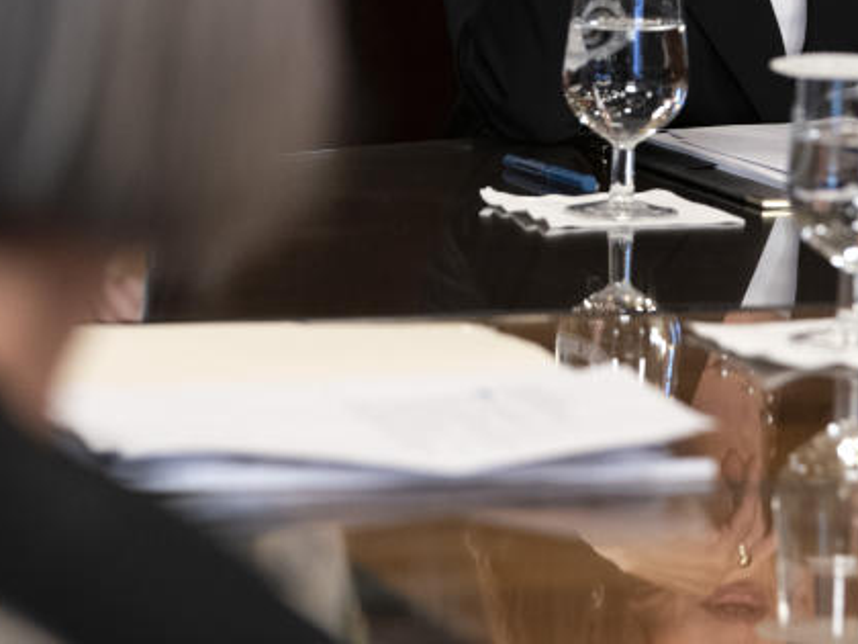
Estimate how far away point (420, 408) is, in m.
4.922
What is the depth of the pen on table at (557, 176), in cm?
565.5
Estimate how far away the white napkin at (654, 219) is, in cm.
557.2
